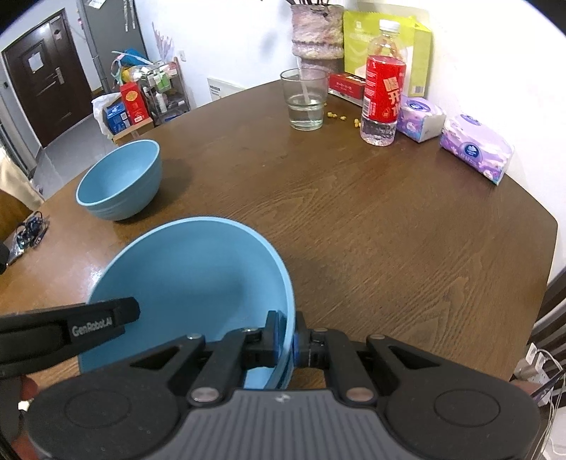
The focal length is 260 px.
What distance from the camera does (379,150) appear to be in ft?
1.321

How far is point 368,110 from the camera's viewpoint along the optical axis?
0.365 metres

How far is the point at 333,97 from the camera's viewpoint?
1.763 ft

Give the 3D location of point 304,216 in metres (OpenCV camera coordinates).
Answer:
(0.024, -0.048, 0.324)

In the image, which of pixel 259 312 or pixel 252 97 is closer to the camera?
pixel 259 312

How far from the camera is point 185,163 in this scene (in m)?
0.416

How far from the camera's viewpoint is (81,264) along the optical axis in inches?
12.12

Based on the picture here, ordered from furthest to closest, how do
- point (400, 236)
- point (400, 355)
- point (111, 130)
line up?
point (111, 130) → point (400, 236) → point (400, 355)

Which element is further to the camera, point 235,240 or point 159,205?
point 159,205

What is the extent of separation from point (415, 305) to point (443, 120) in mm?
395

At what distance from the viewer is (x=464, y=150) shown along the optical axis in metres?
0.360

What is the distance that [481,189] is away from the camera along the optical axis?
34.3cm

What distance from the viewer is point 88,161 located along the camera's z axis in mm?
2043

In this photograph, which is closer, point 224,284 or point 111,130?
point 224,284

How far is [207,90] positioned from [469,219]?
1.582 metres

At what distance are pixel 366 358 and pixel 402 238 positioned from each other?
248mm

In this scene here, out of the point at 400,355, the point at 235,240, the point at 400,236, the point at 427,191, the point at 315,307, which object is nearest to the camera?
the point at 400,355

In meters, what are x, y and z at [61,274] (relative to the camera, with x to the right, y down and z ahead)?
(-0.349, 0.030, 0.300)

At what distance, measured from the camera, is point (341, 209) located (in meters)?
0.327

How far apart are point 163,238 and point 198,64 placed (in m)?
1.587

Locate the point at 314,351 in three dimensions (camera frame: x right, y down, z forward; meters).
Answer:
(0.011, 0.035, 0.090)

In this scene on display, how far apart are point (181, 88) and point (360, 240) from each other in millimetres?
2009

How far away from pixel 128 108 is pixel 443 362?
1.964 m
